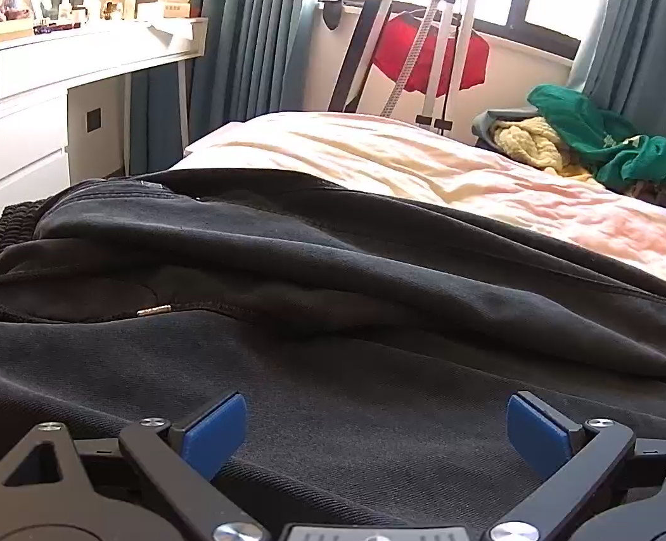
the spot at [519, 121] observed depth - 1.590 meters
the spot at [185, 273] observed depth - 0.314 meters
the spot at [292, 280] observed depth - 0.308 meters
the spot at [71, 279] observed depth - 0.303 meters
